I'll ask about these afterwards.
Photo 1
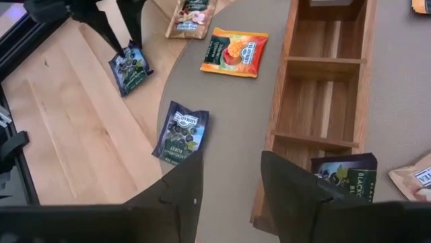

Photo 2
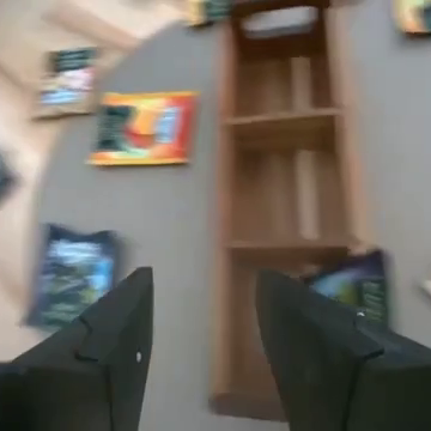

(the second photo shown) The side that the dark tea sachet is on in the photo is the left.
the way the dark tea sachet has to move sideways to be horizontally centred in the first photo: left.
